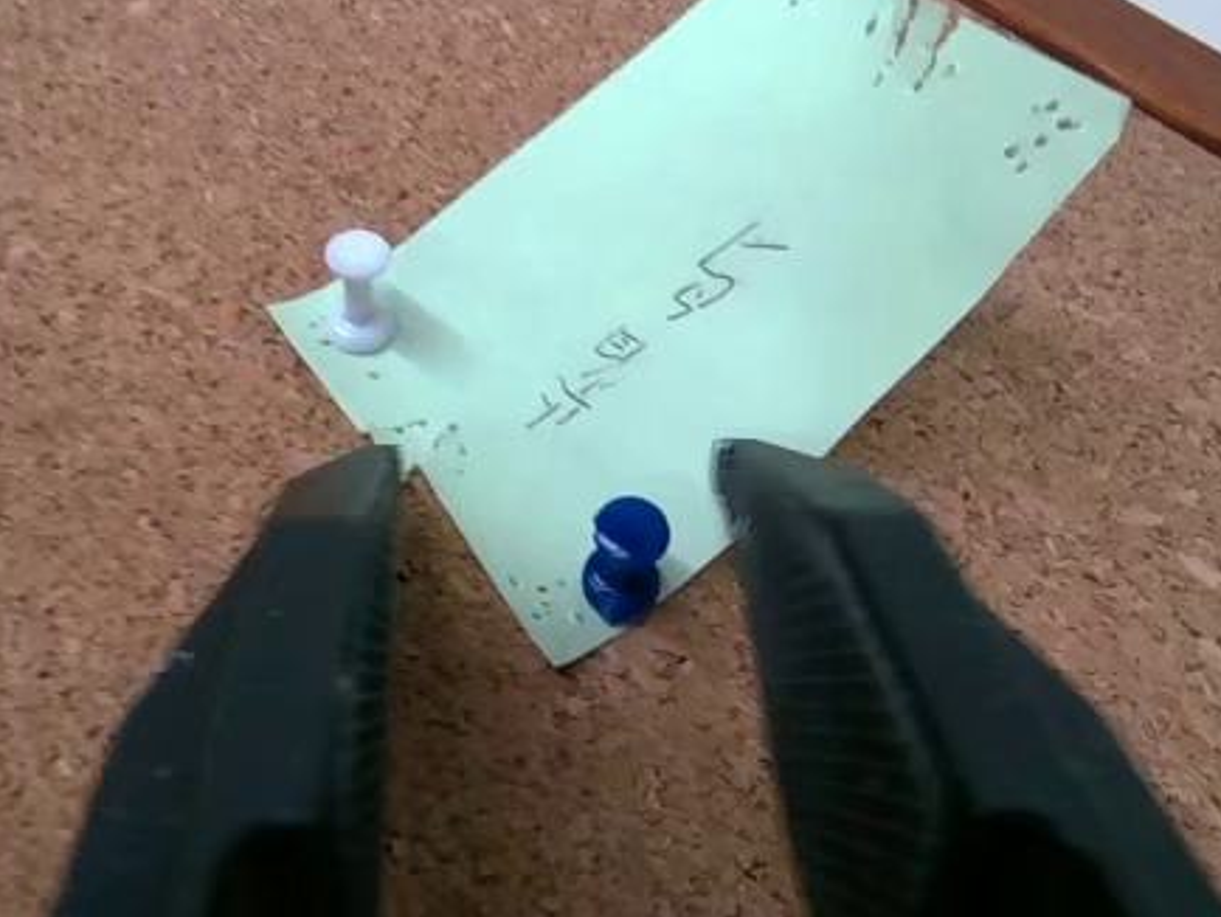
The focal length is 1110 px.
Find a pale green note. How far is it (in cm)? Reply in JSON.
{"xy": [749, 232], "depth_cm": 12.2}
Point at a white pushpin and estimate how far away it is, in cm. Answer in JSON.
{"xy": [361, 324], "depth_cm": 12.0}
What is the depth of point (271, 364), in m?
0.120
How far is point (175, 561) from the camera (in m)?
0.106
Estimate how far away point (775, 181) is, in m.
0.121
